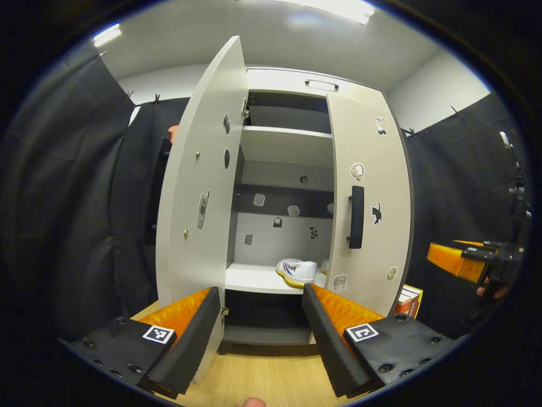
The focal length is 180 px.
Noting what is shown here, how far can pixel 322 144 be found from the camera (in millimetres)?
521

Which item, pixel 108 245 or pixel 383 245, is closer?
pixel 383 245

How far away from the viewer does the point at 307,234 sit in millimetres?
677

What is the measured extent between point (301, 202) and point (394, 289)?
1.580 feet

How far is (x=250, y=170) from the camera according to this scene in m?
0.69

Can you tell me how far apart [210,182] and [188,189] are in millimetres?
75

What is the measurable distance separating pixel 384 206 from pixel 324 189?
1.017 ft

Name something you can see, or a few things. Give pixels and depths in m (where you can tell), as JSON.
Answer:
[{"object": "white shoe", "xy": [297, 270], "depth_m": 0.403}, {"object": "shoe cabinet", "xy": [288, 78], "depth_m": 0.483}, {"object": "wooden floor", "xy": [266, 376]}]

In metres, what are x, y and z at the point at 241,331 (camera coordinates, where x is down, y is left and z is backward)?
(0.477, 0.087, -0.447)

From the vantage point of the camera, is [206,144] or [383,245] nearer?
[206,144]

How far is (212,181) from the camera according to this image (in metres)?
0.26

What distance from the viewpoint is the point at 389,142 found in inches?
17.21

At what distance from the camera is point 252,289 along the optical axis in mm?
389

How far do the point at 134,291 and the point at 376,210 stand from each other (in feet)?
3.87

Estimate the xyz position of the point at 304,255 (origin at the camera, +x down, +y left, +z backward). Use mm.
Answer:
(231, -131, -673)

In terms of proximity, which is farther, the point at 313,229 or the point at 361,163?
the point at 313,229

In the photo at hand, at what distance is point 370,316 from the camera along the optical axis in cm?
8.1

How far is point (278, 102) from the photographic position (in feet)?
1.79
